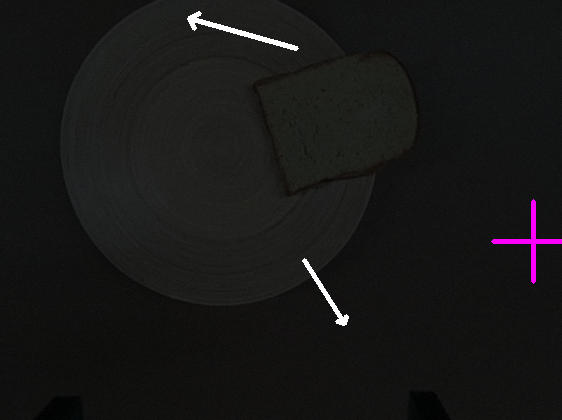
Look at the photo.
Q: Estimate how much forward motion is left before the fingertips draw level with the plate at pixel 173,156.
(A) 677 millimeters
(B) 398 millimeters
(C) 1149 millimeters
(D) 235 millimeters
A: B
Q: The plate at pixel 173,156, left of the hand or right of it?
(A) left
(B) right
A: A
